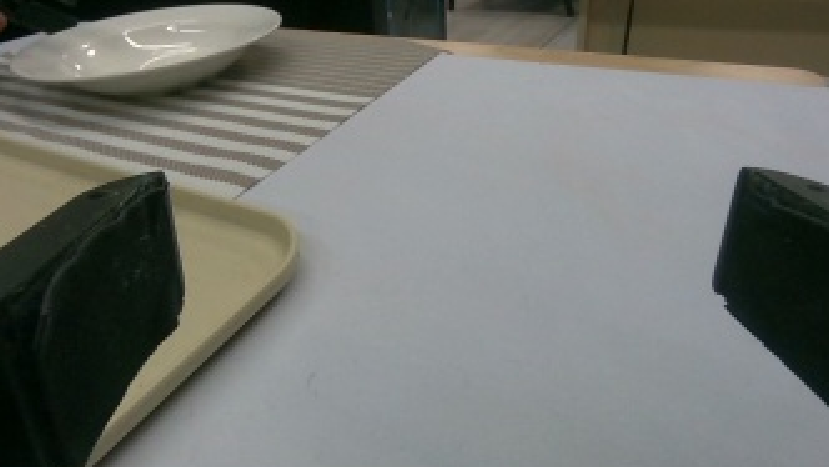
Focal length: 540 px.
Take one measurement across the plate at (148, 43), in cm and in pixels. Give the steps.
True size ≈ 19.2 cm
Edges: (14, 74), (275, 31)
Size in pixels = √((275 − 14)² + (74 − 31)²) = 265 px
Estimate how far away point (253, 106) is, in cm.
40.0
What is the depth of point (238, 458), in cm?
16.0
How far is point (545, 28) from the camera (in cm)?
307.0
